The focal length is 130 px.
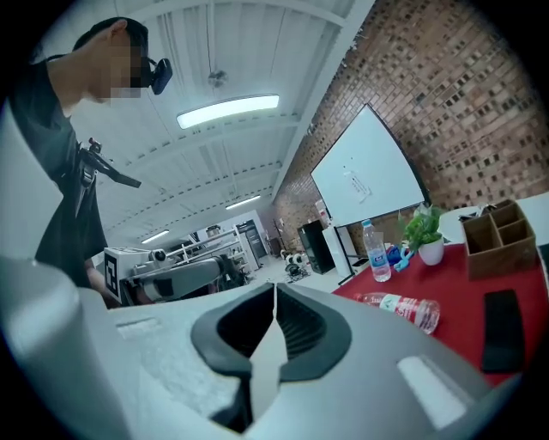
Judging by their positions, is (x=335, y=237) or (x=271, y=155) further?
(x=271, y=155)

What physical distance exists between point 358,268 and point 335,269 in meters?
0.829

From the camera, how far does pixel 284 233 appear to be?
5180 mm

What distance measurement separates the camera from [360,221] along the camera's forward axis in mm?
1321

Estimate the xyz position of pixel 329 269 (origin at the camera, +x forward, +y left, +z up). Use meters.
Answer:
(2.503, -1.148, -1.058)

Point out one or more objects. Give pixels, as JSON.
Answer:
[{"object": "red table", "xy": [460, 289]}, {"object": "fallen bottle", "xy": [403, 308]}]

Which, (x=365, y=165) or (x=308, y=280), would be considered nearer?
(x=365, y=165)

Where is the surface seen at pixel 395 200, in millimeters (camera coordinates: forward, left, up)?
(865, -1031, 156)

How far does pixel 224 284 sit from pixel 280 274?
60.13 inches

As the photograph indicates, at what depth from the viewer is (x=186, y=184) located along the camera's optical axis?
2.739 metres

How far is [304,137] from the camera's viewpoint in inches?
83.70

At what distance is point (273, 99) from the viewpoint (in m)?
1.260

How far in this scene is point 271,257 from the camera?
18.029ft

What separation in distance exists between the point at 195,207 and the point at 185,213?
1.631 feet

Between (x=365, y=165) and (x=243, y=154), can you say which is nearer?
(x=365, y=165)

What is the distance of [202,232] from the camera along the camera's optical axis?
18.215 ft

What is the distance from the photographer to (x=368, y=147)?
927 mm

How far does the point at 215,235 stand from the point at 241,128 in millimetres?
3430
